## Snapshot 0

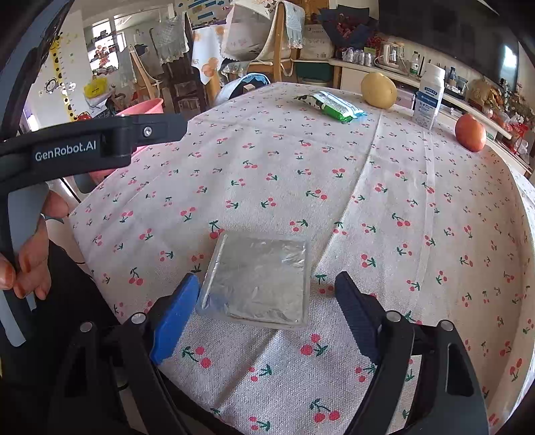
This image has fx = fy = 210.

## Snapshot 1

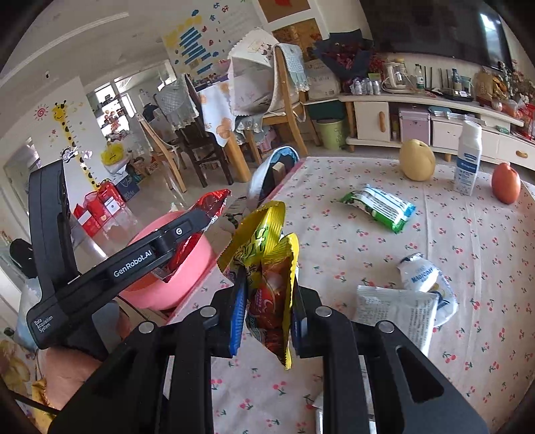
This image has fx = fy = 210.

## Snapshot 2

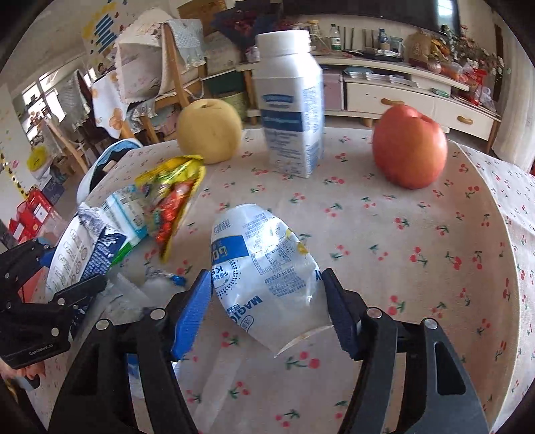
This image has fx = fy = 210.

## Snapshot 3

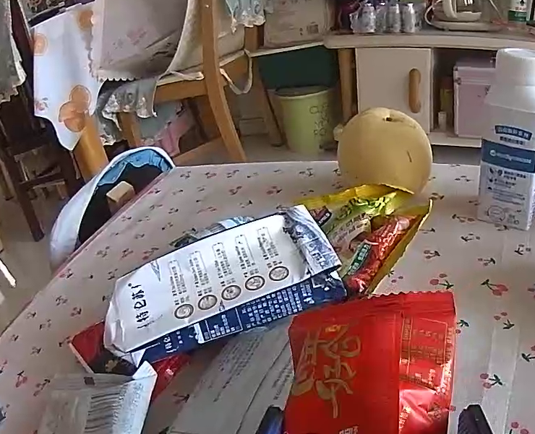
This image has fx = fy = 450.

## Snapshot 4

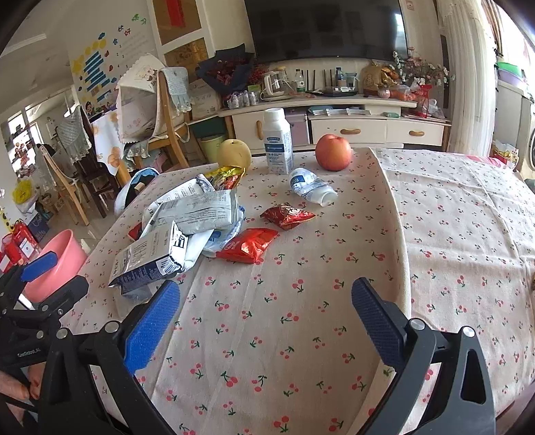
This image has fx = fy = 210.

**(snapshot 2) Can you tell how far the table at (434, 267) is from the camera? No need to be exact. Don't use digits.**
one hundred nine millimetres

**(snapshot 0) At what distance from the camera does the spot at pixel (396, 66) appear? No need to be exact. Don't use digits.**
eight hundred seventy-four millimetres

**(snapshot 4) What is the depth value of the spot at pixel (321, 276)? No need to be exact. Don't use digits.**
two hundred thirty-one millimetres

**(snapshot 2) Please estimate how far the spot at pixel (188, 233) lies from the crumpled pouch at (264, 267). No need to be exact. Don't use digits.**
ninety-one millimetres

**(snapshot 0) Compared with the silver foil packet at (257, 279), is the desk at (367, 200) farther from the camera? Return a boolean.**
true

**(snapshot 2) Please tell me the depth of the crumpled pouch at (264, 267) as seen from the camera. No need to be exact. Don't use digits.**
one hundred seventeen millimetres

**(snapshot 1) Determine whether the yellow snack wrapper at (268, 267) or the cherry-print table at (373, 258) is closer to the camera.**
the yellow snack wrapper

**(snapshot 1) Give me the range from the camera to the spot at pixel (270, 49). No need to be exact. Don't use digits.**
nine hundred seventy-six millimetres

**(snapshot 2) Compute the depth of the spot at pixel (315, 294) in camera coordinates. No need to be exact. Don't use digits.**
one hundred one millimetres

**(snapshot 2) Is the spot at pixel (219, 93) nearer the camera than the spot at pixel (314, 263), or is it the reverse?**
the spot at pixel (314, 263)

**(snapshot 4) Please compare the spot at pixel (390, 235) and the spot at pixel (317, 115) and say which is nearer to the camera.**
the spot at pixel (390, 235)

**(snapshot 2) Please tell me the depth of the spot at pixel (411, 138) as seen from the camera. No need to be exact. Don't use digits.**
one hundred twenty-seven millimetres

